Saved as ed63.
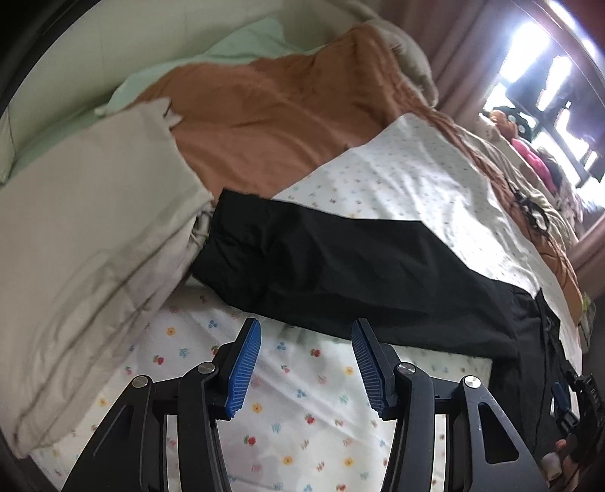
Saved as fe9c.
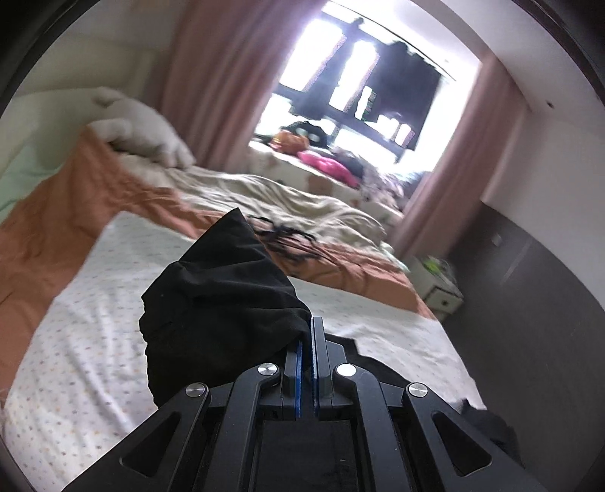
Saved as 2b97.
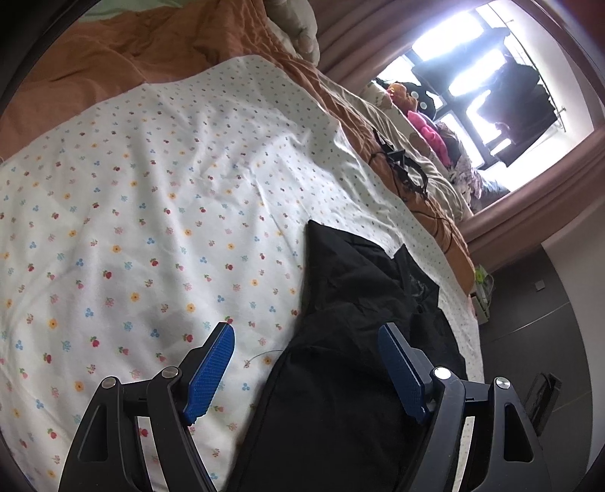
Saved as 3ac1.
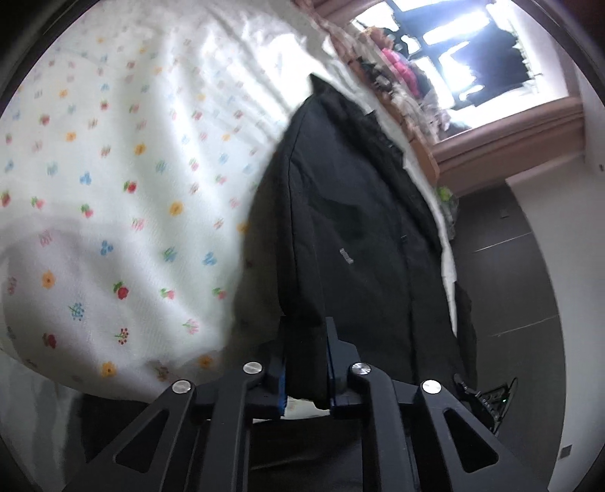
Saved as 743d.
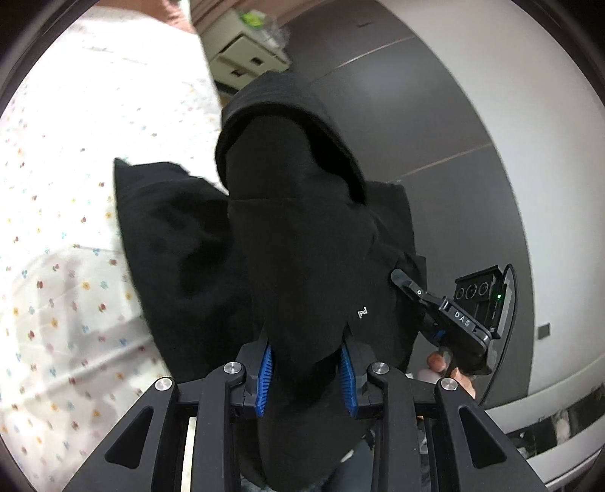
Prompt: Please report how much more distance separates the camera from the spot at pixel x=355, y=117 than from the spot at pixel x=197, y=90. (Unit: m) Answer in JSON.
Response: {"answer_m": 0.62}

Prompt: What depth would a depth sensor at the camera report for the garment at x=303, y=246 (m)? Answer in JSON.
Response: {"answer_m": 0.09}

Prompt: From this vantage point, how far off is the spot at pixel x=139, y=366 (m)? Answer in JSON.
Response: {"answer_m": 0.16}

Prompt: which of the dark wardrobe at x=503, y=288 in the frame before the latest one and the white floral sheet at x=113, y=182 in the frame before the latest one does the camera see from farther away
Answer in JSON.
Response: {"answer": "dark wardrobe"}

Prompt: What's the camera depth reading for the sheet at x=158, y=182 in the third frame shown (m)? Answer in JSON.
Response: {"answer_m": 0.20}

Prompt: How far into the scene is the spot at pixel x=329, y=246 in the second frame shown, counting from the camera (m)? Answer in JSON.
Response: {"answer_m": 0.85}

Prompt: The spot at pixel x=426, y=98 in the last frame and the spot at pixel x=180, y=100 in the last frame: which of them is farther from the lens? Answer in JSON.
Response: {"answer": "spot at pixel x=426, y=98 in the last frame"}

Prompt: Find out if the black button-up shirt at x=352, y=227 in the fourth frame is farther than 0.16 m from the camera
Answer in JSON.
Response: {"answer": true}

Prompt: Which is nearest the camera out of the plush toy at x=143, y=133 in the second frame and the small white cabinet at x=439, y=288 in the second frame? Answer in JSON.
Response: {"answer": "plush toy"}

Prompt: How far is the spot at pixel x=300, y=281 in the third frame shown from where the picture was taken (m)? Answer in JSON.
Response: {"answer_m": 0.28}

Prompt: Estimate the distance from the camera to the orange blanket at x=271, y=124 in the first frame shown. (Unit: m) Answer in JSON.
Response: {"answer_m": 0.35}

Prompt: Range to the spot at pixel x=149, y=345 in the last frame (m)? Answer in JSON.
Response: {"answer_m": 0.18}

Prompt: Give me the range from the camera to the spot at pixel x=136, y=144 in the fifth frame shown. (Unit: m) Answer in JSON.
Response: {"answer_m": 0.21}

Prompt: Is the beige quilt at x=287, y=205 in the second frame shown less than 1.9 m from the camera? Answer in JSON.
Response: {"answer": true}

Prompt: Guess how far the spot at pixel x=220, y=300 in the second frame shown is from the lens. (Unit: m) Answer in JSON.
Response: {"answer_m": 0.12}

